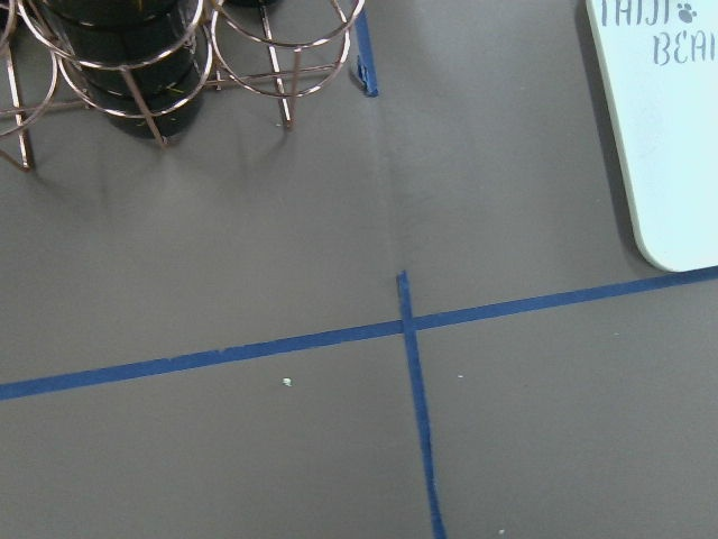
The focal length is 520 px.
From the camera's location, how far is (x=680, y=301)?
433mm

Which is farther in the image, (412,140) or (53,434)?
(412,140)

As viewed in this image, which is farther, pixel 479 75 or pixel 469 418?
pixel 479 75

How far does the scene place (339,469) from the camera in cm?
35.9

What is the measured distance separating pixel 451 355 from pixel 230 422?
164mm

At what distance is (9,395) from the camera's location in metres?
0.324

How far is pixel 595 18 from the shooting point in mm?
443

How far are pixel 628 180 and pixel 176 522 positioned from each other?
16.72 inches

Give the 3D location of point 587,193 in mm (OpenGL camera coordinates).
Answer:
(187, 65, -427)

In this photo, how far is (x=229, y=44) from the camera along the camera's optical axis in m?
0.381

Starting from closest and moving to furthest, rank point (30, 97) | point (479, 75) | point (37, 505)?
point (37, 505) → point (30, 97) → point (479, 75)

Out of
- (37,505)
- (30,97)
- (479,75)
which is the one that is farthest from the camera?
(479,75)

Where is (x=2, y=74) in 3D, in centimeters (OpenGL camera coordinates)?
(-23.8, 13.2, -34.6)

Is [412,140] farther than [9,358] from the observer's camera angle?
Yes

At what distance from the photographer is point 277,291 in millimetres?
366

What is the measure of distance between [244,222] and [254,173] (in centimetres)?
3.7

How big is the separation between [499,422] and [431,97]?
0.255 meters

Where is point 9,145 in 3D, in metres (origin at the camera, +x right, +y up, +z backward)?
(-0.230, 0.084, -0.342)

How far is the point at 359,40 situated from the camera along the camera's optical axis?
1.321 feet

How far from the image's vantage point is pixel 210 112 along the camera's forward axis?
0.372m

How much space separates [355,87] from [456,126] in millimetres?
85

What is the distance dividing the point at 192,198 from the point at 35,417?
0.170 meters

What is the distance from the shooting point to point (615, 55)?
449 millimetres
